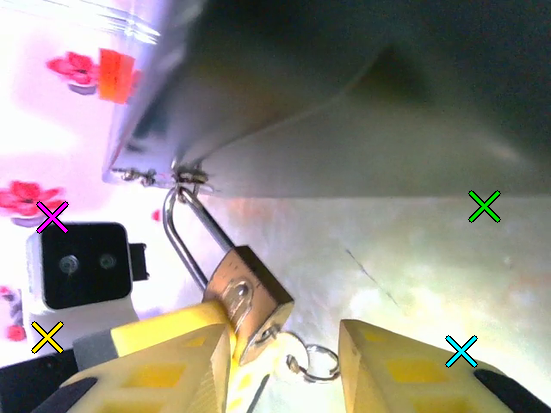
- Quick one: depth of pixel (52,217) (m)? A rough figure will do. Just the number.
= 0.62
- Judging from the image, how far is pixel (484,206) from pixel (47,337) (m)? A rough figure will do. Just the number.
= 0.19
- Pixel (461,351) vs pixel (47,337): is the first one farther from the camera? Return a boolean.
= false
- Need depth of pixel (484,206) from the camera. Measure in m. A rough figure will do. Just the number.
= 0.11
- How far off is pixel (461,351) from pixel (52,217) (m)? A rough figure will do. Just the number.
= 0.70
